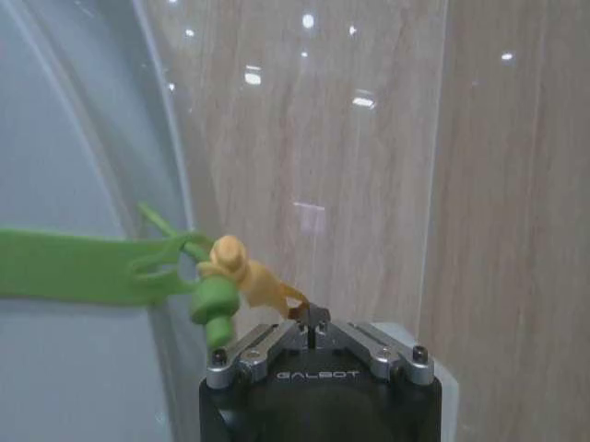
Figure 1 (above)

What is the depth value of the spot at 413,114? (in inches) 24.2
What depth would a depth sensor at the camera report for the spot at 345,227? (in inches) 24.5
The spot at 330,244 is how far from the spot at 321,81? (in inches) 10.0
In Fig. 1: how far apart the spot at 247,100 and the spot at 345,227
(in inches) 11.0
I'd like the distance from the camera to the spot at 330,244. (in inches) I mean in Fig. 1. 24.5
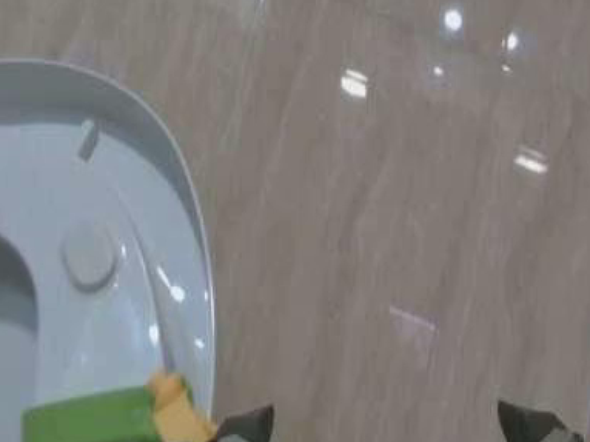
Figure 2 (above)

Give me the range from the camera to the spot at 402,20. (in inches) 30.8
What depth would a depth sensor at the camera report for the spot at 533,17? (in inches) 29.3
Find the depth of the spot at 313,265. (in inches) 29.5
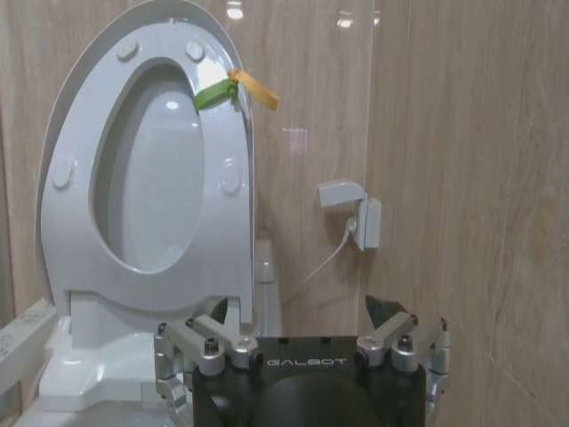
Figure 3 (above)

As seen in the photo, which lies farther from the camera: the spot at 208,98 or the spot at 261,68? spot at 261,68
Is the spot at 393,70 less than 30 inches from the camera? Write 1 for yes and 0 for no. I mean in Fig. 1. 1
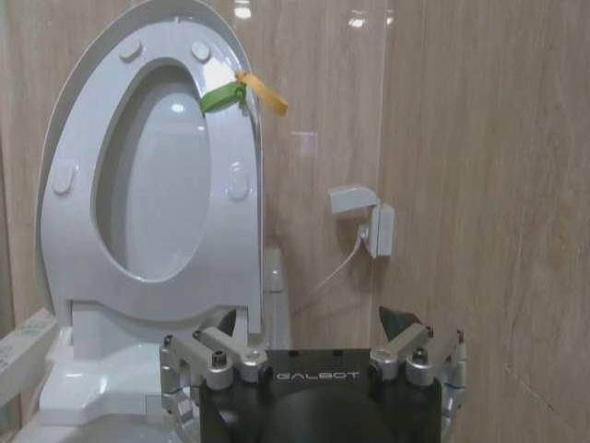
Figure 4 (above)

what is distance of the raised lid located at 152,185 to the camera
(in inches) 22.5
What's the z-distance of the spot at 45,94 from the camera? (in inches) 32.4
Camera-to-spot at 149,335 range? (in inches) 21.7
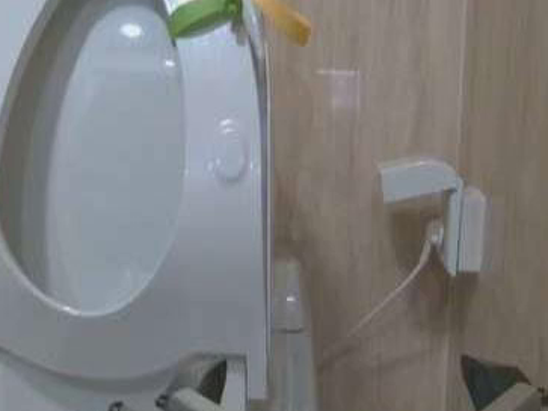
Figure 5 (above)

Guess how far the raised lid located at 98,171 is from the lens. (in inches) 23.5
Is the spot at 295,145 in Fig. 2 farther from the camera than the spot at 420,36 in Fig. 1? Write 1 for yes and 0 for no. 1
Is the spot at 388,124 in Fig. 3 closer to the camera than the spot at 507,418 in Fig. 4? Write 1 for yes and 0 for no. 0
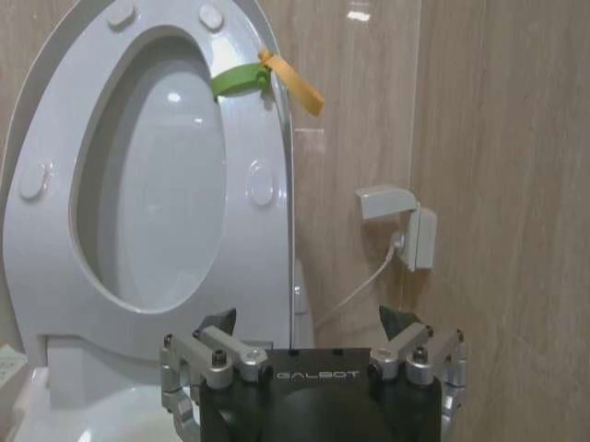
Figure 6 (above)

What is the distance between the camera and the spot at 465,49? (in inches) 20.8
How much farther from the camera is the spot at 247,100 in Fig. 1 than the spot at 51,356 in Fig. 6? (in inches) 8.1
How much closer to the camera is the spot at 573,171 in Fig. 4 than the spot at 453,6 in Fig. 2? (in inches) 19.9
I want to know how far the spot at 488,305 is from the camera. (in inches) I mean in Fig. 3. 13.6
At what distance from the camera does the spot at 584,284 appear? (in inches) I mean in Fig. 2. 26.4
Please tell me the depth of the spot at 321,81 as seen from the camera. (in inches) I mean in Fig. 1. 24.4
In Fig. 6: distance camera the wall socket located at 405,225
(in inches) 25.7
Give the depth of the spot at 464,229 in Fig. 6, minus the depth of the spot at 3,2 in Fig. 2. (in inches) -15.5
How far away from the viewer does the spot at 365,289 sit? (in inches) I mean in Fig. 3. 32.8
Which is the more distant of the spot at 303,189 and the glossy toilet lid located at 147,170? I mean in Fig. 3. spot at 303,189
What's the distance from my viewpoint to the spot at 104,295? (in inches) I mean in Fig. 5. 23.1
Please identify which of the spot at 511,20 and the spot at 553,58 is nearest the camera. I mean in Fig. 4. spot at 553,58
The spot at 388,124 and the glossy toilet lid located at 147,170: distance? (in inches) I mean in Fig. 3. 21.4
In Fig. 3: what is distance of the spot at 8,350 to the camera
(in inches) 19.1
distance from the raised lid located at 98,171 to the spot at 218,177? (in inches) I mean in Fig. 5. 6.8
